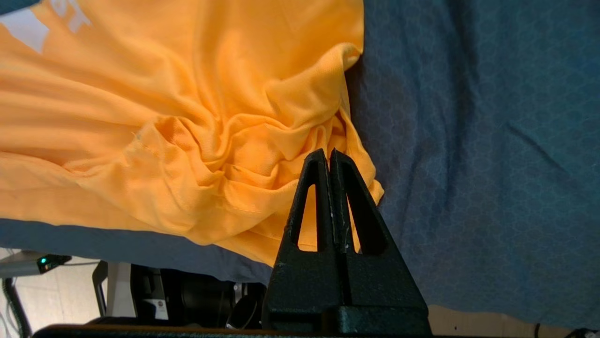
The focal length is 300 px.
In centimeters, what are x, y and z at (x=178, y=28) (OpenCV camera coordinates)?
(-6.9, -8.0, 17.0)

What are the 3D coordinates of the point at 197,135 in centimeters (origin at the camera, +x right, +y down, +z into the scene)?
(-5.5, -1.9, 16.2)

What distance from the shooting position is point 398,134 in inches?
6.59

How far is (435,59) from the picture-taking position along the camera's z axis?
0.510ft

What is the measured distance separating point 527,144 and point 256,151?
0.14 m

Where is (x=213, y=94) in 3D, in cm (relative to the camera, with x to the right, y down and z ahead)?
(-4.9, -4.2, 16.7)

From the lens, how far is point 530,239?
0.17 metres

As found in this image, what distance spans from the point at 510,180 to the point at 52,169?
0.28m

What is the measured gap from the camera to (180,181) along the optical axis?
15.3 cm

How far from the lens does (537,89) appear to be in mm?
149

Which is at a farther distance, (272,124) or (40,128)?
(40,128)

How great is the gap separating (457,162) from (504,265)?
0.07 metres

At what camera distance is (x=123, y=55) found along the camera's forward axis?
0.17 metres

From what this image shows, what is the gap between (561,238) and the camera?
0.16m

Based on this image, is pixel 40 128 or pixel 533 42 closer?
pixel 533 42

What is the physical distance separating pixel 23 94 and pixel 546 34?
30.1 centimetres

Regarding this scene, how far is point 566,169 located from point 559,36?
6.6cm

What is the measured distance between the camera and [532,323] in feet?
0.64

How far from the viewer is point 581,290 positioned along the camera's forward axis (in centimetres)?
17.5

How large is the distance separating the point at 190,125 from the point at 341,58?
8.8 cm

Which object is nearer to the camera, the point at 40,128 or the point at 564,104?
the point at 564,104
